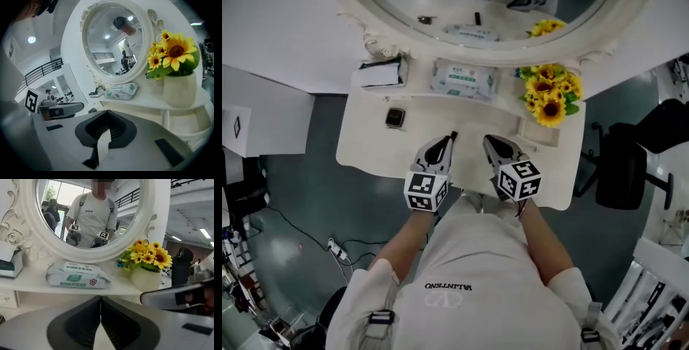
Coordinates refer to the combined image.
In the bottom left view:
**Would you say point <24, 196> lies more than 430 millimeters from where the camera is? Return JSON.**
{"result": false}

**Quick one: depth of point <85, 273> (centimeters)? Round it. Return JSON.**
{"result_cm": 25}

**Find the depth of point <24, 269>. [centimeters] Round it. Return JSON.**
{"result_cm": 25}

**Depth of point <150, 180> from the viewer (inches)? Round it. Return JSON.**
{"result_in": 12}

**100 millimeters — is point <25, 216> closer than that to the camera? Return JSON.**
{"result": false}

